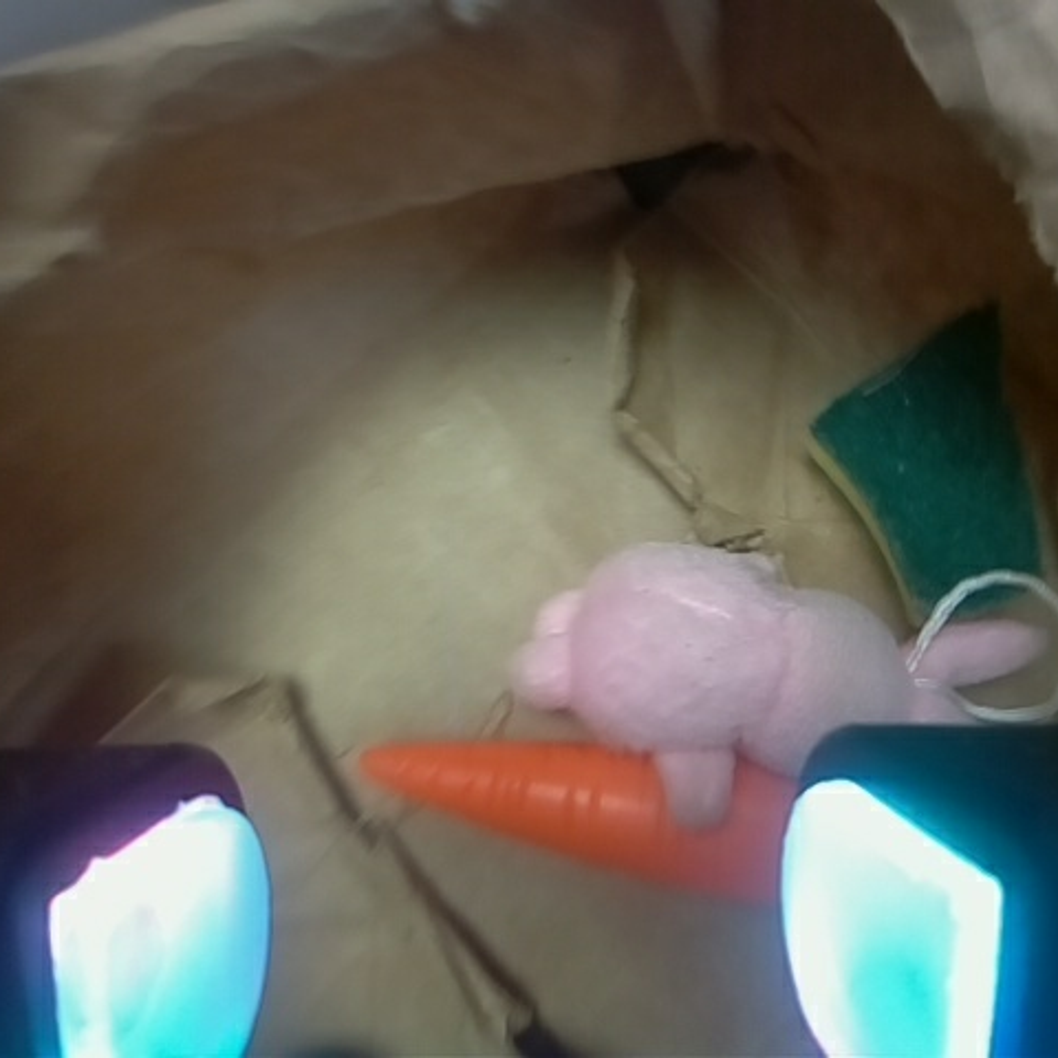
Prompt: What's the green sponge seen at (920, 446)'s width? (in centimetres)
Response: 3.3 cm

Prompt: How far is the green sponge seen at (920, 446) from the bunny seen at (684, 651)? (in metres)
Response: 0.065 m

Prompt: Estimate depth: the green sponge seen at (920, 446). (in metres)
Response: 0.143 m

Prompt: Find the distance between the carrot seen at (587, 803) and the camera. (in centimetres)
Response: 14.8 cm

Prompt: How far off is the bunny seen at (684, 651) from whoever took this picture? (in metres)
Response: 0.131 m

